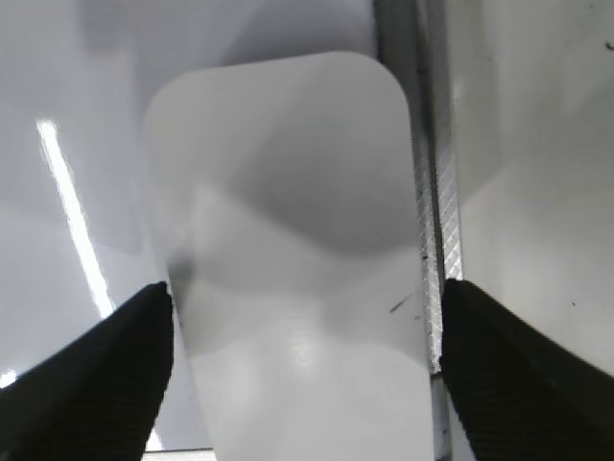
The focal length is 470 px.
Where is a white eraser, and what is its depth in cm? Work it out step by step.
Position in the image: (289, 192)
Edge pixels: (170, 279), (420, 252)
Size in the image = √((420 − 170)² + (279 − 252)²) = 251 px
Actual size ≈ 6.0 cm
Depth = focal length × actual size ÷ size in the image = 470 × 6.0 ÷ 251 = 11.2 cm
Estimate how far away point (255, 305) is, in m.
0.114
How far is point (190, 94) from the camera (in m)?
0.107
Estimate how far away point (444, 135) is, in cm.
13.4
